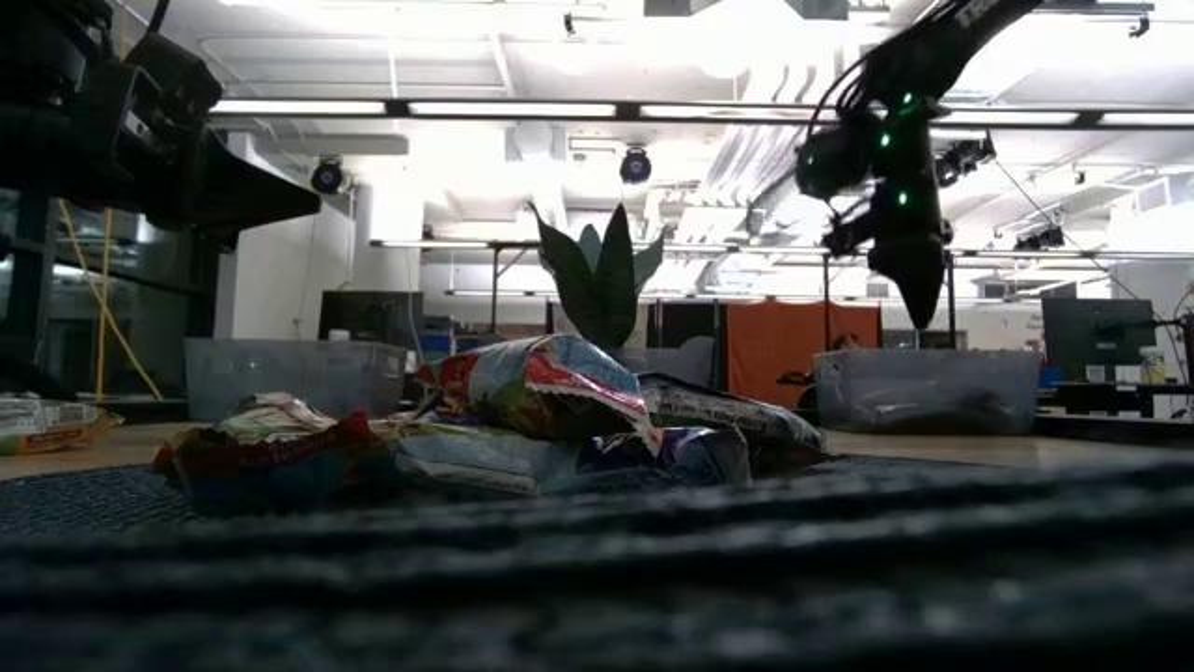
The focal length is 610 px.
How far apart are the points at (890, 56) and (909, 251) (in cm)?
19.6
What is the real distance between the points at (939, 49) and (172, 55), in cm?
61.4
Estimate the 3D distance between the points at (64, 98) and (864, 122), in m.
0.65
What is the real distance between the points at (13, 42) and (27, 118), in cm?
4.6
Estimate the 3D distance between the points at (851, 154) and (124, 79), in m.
0.60
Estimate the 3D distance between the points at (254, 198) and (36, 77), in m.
0.14
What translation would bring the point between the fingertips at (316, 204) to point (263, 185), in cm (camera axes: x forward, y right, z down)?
-1.8, -2.5, -0.8
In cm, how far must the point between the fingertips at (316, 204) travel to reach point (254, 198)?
3.7
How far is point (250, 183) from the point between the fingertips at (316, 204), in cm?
3.9
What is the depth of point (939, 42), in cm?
56.2
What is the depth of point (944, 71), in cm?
57.9
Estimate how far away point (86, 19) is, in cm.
38.7
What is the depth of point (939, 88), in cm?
59.7
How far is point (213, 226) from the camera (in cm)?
40.1
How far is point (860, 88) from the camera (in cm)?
60.2
